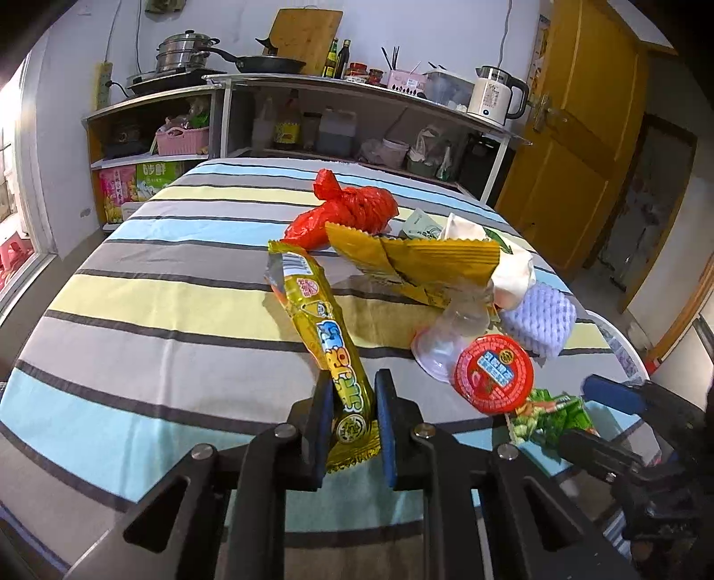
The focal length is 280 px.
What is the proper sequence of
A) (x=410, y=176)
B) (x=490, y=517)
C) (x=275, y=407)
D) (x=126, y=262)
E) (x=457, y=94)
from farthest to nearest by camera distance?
(x=410, y=176) → (x=457, y=94) → (x=126, y=262) → (x=275, y=407) → (x=490, y=517)

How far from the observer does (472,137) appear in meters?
1.084

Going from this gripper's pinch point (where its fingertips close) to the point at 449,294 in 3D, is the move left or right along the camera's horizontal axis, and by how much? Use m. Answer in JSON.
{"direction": "right", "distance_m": 0.051}

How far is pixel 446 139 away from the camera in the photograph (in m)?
1.068

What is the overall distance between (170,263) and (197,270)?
28 mm

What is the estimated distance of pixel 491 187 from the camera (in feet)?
2.881

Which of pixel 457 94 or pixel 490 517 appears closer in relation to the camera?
pixel 490 517

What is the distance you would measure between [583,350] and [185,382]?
13.23 inches

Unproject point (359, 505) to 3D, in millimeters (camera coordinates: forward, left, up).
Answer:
(94, -3, -84)

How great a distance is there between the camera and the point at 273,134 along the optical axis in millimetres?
990

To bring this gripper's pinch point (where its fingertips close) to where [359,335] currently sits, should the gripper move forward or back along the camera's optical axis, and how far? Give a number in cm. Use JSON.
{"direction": "forward", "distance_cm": 3.9}

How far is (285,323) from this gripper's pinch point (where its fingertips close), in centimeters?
5.9

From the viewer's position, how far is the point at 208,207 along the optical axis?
0.264 meters

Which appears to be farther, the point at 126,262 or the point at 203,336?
the point at 126,262

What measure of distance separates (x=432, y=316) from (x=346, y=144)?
3.607 feet

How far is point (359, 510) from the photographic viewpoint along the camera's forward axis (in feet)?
0.301

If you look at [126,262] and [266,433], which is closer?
[266,433]

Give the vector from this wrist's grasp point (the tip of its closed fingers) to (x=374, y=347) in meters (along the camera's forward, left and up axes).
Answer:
(0.035, -0.013, 0.010)

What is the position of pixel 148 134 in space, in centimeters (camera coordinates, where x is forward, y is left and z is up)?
(73.7, 85.9, 72.3)

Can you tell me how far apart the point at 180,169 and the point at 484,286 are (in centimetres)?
117.2

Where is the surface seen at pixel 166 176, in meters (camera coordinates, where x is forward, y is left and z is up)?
(0.843, 0.767, 0.534)

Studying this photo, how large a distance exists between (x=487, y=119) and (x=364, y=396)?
1012 millimetres

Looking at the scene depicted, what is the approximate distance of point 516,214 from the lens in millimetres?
1029

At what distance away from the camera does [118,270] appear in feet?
0.535

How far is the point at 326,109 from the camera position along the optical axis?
0.945 m

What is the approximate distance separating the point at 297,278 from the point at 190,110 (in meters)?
1.088

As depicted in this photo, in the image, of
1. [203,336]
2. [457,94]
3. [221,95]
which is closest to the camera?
[203,336]
